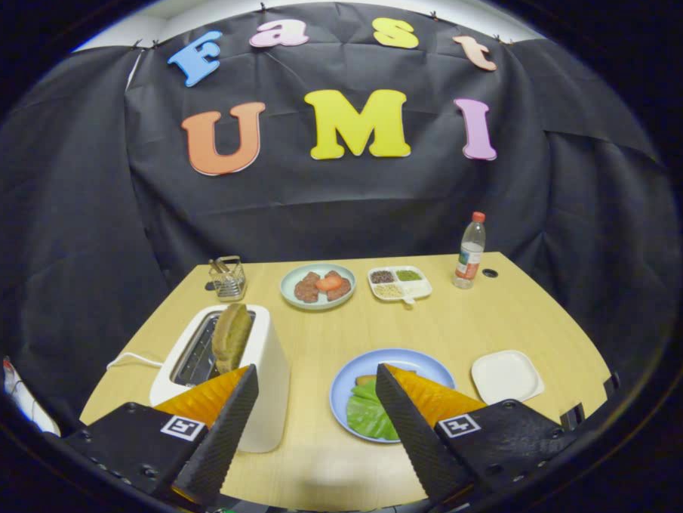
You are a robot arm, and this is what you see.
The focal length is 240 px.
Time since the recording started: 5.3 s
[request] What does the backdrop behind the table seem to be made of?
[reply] It seems to be made of fabric.
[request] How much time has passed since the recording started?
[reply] 5.3 seconds have passed since the recording started.
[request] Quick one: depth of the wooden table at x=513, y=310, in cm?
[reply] 50.9 cm.
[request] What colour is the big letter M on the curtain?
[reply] Yellow
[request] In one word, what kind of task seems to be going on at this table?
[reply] Cooking
